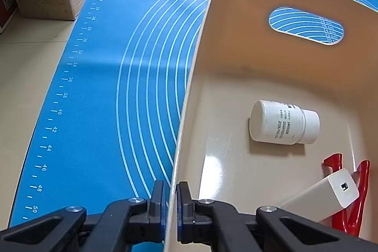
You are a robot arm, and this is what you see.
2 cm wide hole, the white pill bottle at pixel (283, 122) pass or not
nope
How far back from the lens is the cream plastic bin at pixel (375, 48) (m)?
Close to 0.235 m.
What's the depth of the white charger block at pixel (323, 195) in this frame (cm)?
I'd estimate 18.6 cm.
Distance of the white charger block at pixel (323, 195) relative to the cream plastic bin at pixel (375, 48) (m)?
I get 0.168 m.
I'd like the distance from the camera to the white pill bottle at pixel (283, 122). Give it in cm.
That's 23.9 cm.
